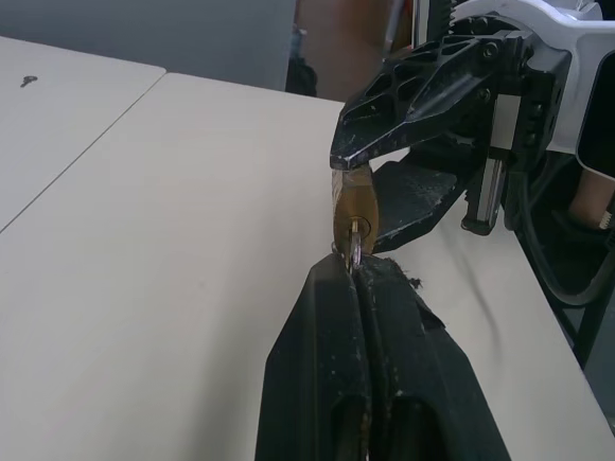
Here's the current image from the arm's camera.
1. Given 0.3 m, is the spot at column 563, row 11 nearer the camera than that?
yes
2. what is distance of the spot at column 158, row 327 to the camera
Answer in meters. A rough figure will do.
0.24 m
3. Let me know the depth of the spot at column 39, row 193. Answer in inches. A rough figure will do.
13 in
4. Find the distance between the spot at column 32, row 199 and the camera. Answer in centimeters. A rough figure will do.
32 cm
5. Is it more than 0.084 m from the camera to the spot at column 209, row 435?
yes
